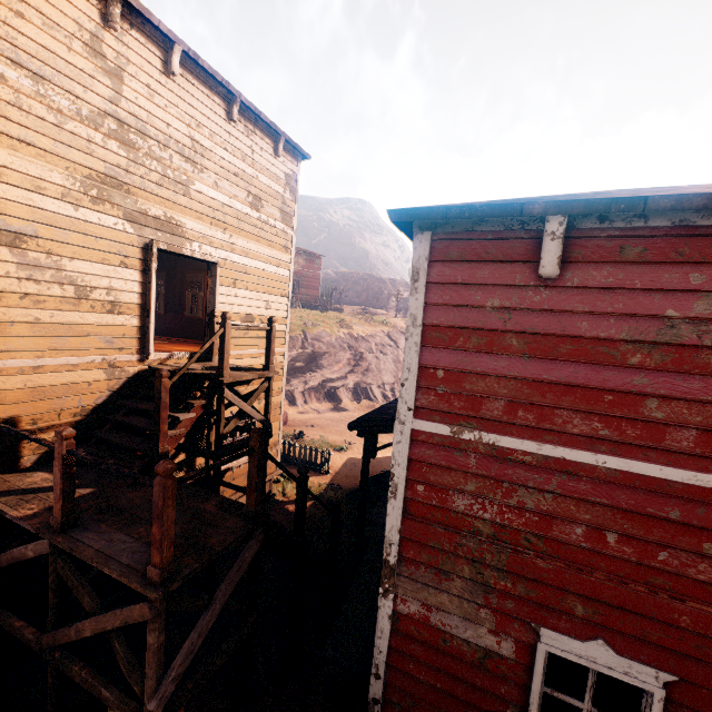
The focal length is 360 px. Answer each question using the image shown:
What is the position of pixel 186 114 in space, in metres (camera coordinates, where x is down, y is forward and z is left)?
(-5.01, 7.38, 3.51)

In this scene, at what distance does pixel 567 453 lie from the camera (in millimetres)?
3176

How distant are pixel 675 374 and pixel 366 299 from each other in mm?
58135

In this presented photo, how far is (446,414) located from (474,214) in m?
1.92

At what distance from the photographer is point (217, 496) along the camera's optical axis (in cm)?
513

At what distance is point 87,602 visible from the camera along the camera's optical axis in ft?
12.8

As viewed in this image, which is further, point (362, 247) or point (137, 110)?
point (362, 247)

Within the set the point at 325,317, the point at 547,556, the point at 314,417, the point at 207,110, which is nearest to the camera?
the point at 547,556

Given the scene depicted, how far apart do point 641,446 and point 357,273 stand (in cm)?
6272

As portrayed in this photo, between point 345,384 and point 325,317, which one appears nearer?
point 345,384

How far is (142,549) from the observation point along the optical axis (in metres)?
3.89

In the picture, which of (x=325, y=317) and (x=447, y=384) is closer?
(x=447, y=384)

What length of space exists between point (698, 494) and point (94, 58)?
958cm

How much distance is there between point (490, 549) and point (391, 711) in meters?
2.35

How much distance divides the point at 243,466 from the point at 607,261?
32.4 feet

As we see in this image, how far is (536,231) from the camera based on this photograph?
3203mm

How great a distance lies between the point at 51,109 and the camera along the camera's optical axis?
5.34 m

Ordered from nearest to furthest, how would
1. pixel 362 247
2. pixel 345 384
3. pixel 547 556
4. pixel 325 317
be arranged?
pixel 547 556, pixel 345 384, pixel 325 317, pixel 362 247

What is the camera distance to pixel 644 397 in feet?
9.68

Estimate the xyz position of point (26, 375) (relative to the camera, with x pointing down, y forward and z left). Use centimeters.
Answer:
(30, 542, 502)

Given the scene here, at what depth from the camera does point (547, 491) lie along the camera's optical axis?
3256 millimetres

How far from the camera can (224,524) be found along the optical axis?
4.46m

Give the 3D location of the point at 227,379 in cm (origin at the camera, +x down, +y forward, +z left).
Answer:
(43, 644, 232)
